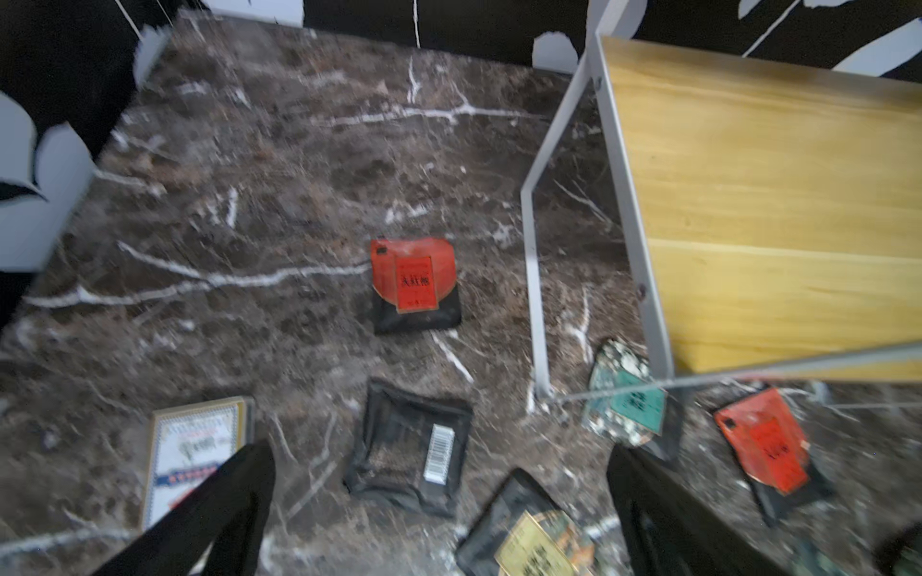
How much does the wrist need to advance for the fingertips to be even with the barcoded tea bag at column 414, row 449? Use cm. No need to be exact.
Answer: 11 cm
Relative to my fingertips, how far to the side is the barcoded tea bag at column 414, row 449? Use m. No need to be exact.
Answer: left 0.03 m
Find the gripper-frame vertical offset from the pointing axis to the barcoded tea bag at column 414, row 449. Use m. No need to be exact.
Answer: down 0.14 m
